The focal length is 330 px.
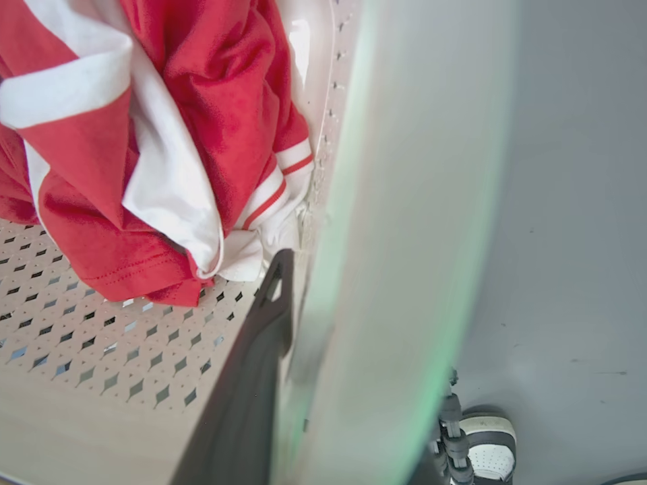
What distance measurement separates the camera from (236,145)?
15.0cm

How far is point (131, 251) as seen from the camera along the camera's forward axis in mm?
161

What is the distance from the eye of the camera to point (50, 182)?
0.142m

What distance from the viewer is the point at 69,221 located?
5.79 inches

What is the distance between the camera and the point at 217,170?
5.99 inches

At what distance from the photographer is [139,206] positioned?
140 mm

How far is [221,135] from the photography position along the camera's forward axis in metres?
0.147

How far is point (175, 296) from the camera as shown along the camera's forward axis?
0.189 meters

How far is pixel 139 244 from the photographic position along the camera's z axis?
0.529 feet
